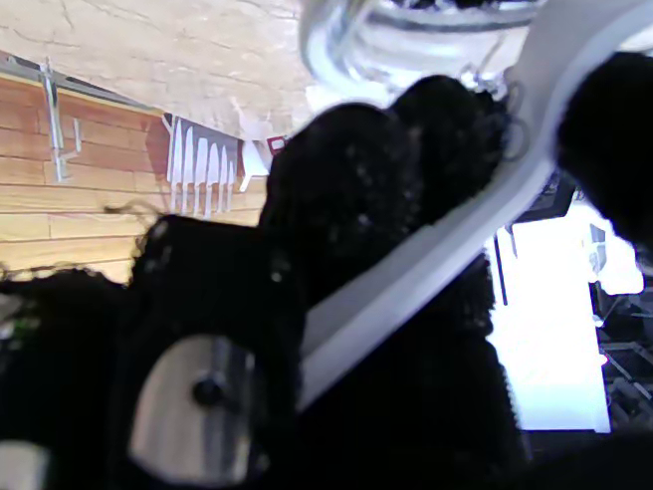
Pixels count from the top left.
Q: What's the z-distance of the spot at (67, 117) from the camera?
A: about 58.6 centimetres
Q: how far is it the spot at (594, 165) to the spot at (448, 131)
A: about 2.2 centimetres
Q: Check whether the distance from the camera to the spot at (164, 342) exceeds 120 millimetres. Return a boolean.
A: false
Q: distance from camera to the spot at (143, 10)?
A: about 30.3 centimetres
